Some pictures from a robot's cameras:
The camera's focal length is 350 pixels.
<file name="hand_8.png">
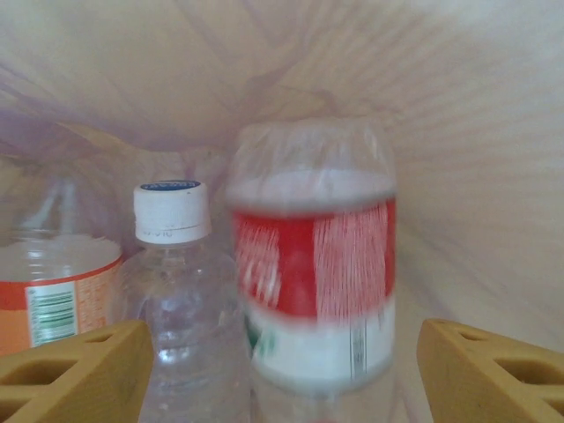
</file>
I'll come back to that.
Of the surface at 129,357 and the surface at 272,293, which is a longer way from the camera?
surface at 272,293
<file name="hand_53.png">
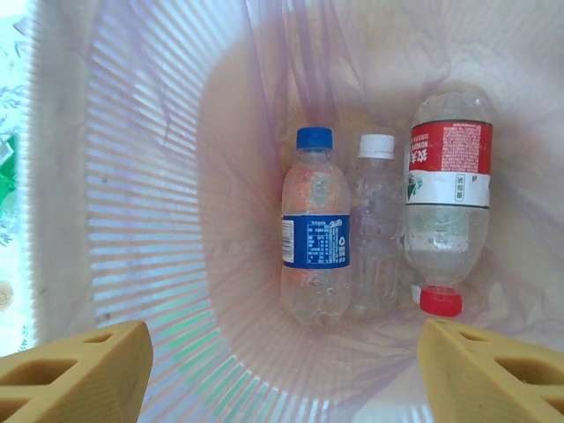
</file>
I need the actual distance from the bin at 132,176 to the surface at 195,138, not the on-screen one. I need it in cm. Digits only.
5.4
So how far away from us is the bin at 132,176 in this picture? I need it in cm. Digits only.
14.8
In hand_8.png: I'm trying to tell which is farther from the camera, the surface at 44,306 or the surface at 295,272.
surface at 44,306
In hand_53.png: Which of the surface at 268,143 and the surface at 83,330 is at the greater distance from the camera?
surface at 268,143
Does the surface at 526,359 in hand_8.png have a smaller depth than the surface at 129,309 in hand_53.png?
Yes
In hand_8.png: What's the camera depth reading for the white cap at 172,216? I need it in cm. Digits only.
13.4
